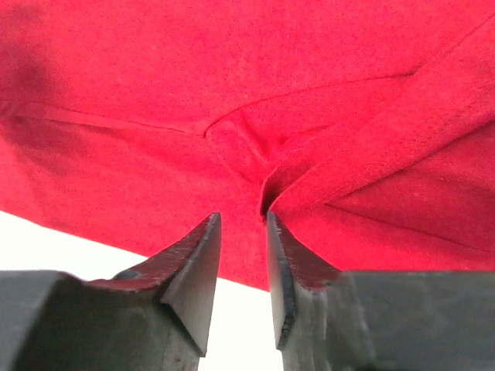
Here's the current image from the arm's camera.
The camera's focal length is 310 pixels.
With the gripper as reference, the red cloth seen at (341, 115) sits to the right.
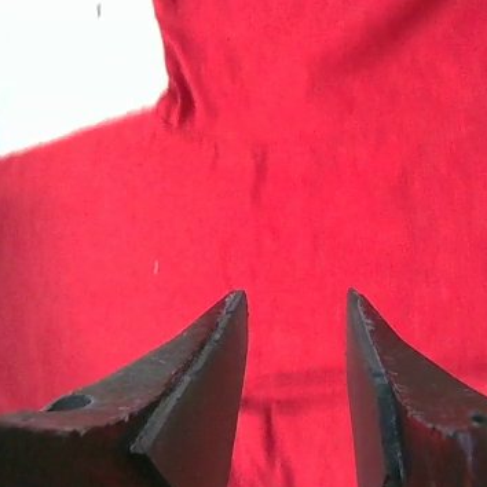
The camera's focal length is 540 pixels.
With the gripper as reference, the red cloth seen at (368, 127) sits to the right.
